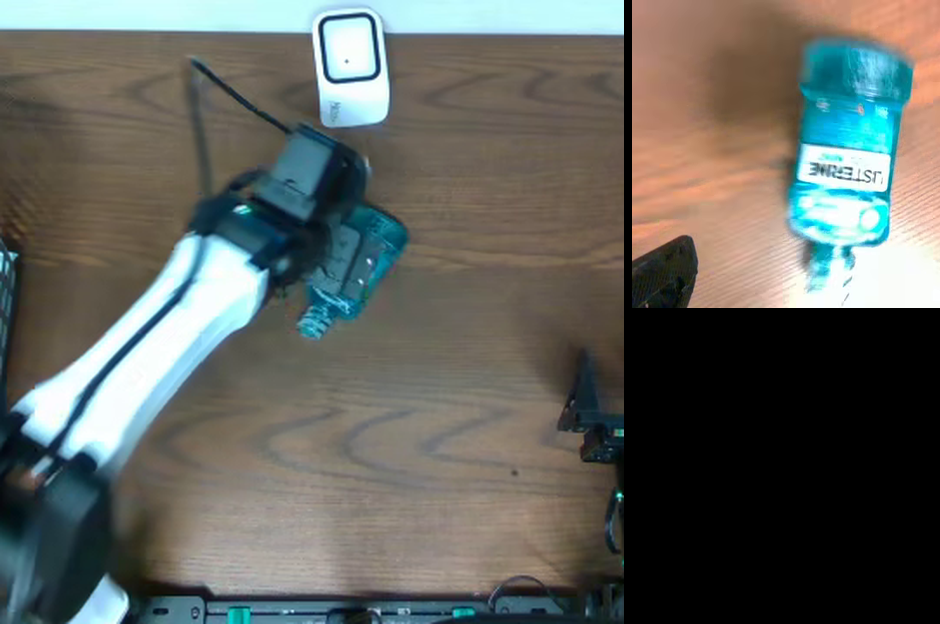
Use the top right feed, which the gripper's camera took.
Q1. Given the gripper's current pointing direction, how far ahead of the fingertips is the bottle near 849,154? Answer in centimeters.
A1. 9.9 cm

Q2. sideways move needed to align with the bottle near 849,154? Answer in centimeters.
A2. Right: 1.7 cm

